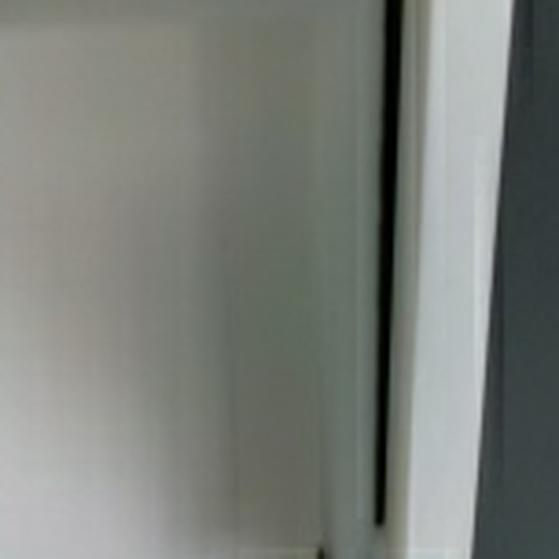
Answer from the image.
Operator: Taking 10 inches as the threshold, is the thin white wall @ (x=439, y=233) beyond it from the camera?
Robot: no
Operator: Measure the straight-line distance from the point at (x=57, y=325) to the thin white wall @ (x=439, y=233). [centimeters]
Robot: 10.2 centimeters
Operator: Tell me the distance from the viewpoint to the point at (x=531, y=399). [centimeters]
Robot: 19.6 centimeters
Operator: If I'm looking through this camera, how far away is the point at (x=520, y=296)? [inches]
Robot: 7.4 inches
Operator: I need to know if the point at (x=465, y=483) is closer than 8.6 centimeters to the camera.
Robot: no
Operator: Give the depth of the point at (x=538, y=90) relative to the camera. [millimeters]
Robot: 177 millimeters
